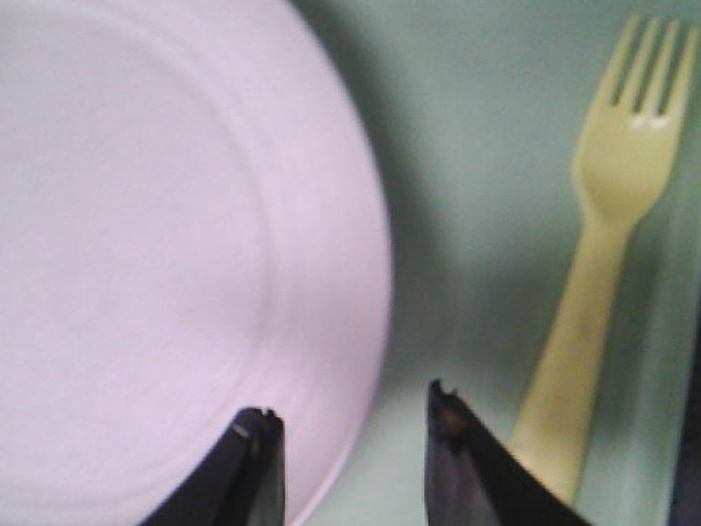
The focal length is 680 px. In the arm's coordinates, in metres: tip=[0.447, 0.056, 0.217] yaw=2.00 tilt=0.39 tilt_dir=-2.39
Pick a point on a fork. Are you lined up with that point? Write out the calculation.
Fork: pixel (627, 144)
Spot straight below the gripper: (393, 372)
Error right in the picture ≈ 0.070 m
Error up in the picture ≈ 0.067 m
Picture right, in the arm's axes = (cos(yaw), sin(yaw)) = (cos(2.00), sin(2.00)) = (-0.416, 0.909)
Picture up, in the arm's axes = (-sin(yaw), cos(yaw)) = (-0.909, -0.416)
Move = error right × picture right + error up × picture up = 0.070 × (-0.416, 0.909) + 0.067 × (-0.909, -0.416) = (-0.090, 0.036) m
Goal = tip + move = (0.447, 0.056) + (-0.090, 0.036) = (0.357, 0.092) m
Distance to move = √((-0.090)² + 0.036²) = 0.097 m
Lined up (within 0.02 m)? 0.097 ≥ 0.02, so no
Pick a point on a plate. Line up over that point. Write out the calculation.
Plate: pixel (142, 248)
Spot straight below the gripper: (393, 372)
Error right in the picture ≈ -0.078 m
Error up in the picture ≈ 0.041 m
Picture right, in the arm's axes = (cos(yaw), sin(yaw)) = (cos(2.00), sin(2.00)) = (-0.416, 0.909)
Picture up, in the arm's axes = (-sin(yaw), cos(yaw)) = (-0.909, -0.416)
Move = error right × picture right + error up × picture up = -0.078 × (-0.416, 0.909) + 0.041 × (-0.909, -0.416) = (-0.005, -0.088) m
Goal = tip + move = (0.447, 0.056) + (-0.005, -0.088) = (0.442, -0.032) m
Distance to move = √((-0.005)² + (-0.088)²) = 0.088 m
Already lined up (within 0.02 m)? 0.088 ≥ 0.02, so no
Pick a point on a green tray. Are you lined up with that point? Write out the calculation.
Green tray: pixel (470, 53)
Spot straight below the gripper: (393, 372)
Error right in the picture ≈ 0.026 m
Error up in the picture ≈ 0.096 m
Picture right, in the arm's axes = (cos(yaw), sin(yaw)) = (cos(2.00), sin(2.00)) = (-0.416, 0.909)
Picture up, in the arm's axes = (-sin(yaw), cos(yaw)) = (-0.909, -0.416)
Move = error right × picture right + error up × picture up = 0.026 × (-0.416, 0.909) + 0.096 × (-0.909, -0.416) = (-0.098, -0.016) m
Goal = tip + move = (0.447, 0.056) + (-0.098, -0.016) = (0.349, 0.040) m
Distance to move = √((-0.098)² + (-0.016)²) = 0.099 m
Lined up (within 0.02 m)? 0.099 ≥ 0.02, so no
